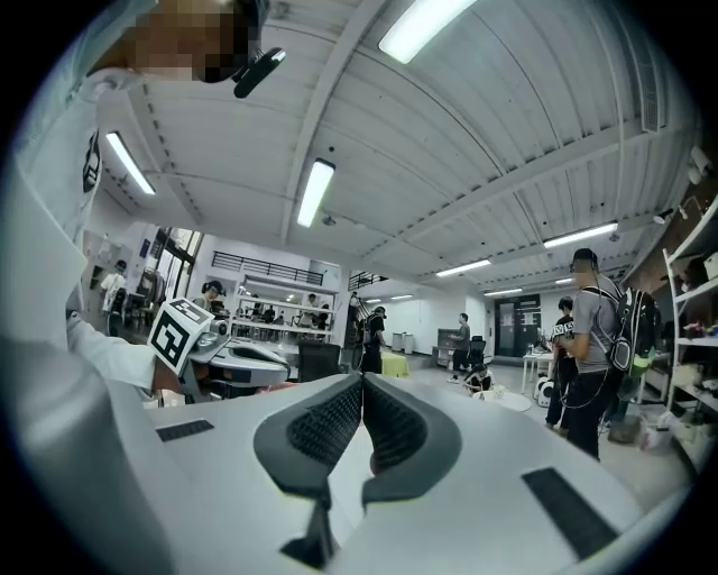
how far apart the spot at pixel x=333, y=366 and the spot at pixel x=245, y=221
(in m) 3.41 meters
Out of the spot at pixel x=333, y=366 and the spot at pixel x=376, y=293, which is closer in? The spot at pixel x=333, y=366
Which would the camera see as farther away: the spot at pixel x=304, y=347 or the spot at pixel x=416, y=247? The spot at pixel x=416, y=247
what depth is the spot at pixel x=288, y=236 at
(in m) 3.69 meters
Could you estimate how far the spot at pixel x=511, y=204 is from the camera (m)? 1.87 meters
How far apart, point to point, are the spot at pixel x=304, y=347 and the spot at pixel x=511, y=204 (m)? 3.52 meters
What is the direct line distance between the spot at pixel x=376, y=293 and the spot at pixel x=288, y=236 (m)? 3.86 meters
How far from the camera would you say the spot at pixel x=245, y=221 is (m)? 3.08 meters
